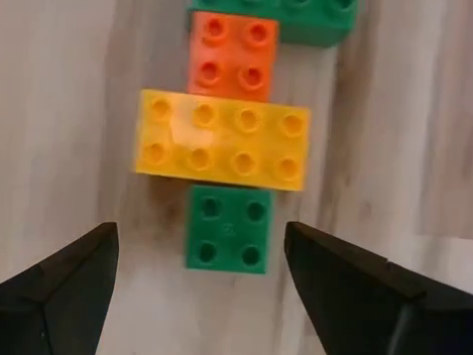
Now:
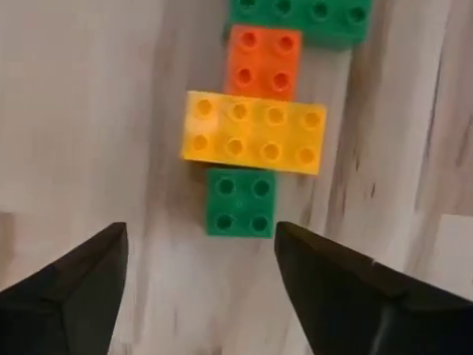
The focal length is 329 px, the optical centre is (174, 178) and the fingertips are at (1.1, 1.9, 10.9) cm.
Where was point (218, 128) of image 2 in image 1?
[178, 135]
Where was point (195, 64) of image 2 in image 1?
[154, 61]
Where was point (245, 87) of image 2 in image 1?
[211, 85]
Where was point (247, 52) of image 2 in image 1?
[212, 43]
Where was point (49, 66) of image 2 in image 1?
out of view
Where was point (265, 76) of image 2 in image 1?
[235, 71]
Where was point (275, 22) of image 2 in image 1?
[246, 8]
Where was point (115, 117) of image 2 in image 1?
[59, 125]
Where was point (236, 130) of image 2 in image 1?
[201, 137]
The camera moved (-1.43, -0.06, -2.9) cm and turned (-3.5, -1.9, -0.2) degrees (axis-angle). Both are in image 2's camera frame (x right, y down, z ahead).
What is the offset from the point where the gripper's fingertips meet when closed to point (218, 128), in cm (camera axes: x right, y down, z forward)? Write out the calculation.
Same point in image 1: (178, 135)
Lens distortion: small
With the camera's turn undone = (178, 135) rotated by (3.5, 1.9, 0.2) degrees = (189, 114)
Disparity in x = 189 - 218 = -29 px
Pixels from centre = 189 - 174 = 15 px
Depth = (focal length · move right - pixels from centre · move ahead) / disparity = (329 · (-1.43) - 15 · (-2.9)) / (-29) = (-470.47 - (-43.5)) / (-29) = -426.97 / (-29) = 14.7 cm
Right of the camera = (x - centre x) · depth / focal length = (218 - 174) · 14.7 / 329 = 2.0 cm
Down from the camera = (y - centre y) · depth / focal length = (128 - 178) · 14.7 / 329 = -2.2 cm
From the fingertips = (right, down, depth) - fingertips = (2.0, -2.2, 14.7) - (1.1, 1.9, 10.9) = (0.9, -4.1, 3.8) cm
Between the fingers? no
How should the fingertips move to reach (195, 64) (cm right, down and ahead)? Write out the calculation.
Same point in image 1: (154, 61)
Lens distortion: small
With the camera's turn undone = (154, 61) rotated by (3.5, 1.9, 0.2) degrees = (165, 38)
Disparity in x = 165 - 195 = -30 px
Pixels from centre = 165 - 174 = -9 px
Depth = (focal length · move right - pixels from centre · move ahead) / disparity = (329 · (-1.43) - (-9) · (-2.9)) / (-30) = (-470.47 - 26.1) / (-30) = -496.57 / (-30) = 16.6 cm
Right of the camera = (x - centre x) · depth / focal length = (195 - 174) · 16.6 / 329 = 1.1 cm
Down from the camera = (y - centre y) · depth / focal length = (64 - 178) · 16.6 / 329 = -5.8 cm
From the fingertips = (right, down, depth) - fingertips = (1.1, -5.8, 16.6) - (1.1, 1.9, 10.9) = (0.0, -7.7, 5.7) cm
Between the fingers? no
